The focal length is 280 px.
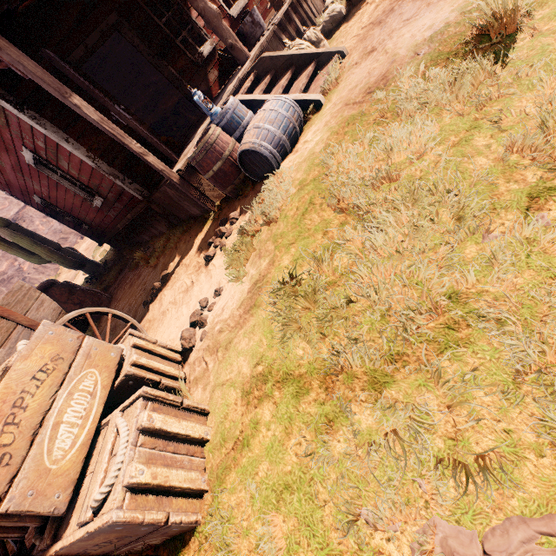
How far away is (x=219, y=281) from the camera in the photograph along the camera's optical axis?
3.24 meters

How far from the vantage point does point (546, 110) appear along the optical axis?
1620 mm

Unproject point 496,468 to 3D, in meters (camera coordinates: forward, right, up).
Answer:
(1.12, 0.88, -0.77)

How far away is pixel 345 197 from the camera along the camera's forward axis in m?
2.25

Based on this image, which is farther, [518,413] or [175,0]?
[175,0]

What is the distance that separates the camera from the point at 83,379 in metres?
1.96

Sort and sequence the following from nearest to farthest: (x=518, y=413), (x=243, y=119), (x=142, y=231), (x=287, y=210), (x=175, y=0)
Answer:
(x=518, y=413)
(x=287, y=210)
(x=243, y=119)
(x=175, y=0)
(x=142, y=231)

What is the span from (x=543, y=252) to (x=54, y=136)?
692 cm

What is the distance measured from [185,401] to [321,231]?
1.63 m

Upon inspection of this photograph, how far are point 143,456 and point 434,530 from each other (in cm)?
144

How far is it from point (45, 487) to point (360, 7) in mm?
8196

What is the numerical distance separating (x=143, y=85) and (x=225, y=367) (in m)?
16.3

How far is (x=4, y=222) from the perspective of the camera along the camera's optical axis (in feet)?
31.1

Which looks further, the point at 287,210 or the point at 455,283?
the point at 287,210

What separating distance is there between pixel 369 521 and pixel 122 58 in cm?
1787

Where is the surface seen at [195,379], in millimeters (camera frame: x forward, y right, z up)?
(2359, -697, -859)

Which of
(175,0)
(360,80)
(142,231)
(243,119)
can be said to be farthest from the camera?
(142,231)

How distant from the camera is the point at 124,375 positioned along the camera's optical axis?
2.13 meters

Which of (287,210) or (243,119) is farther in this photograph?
(243,119)

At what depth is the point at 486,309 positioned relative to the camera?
1.30m

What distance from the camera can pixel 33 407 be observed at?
1675 mm

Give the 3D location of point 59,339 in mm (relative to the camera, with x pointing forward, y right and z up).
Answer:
(2000, -1572, -441)

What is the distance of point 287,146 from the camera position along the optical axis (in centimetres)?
371
